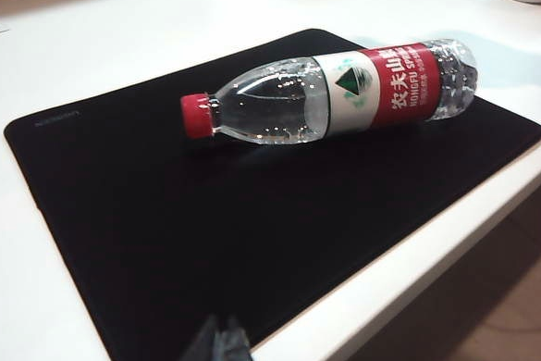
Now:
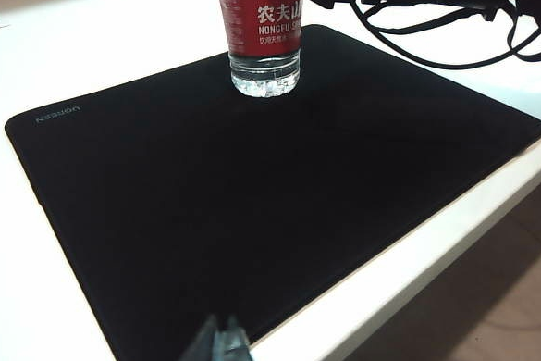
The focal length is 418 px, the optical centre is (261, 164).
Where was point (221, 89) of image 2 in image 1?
hidden
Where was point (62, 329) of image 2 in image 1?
[61, 335]
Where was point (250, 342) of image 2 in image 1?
[250, 344]
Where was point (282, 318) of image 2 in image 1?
[281, 324]
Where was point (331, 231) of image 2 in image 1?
[330, 236]
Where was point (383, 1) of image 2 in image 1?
moved
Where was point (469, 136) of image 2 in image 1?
[467, 140]
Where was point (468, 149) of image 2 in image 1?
[466, 153]
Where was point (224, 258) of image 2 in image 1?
[223, 263]
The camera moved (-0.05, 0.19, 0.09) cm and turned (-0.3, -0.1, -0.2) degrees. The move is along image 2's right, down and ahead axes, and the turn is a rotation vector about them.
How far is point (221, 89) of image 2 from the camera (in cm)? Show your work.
In image 1: hidden, so can't triangulate
Depth ≈ 38.4 cm
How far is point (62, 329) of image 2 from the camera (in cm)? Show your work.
In image 1: (61, 335)
Lens distortion: small
Corrected for the turn = (61, 335) rotated by (0.3, 0.1, 0.2) degrees = (62, 332)
Shift in y = 332 − 329 = 3 px, too small to triangulate
Depth ≈ 21.2 cm
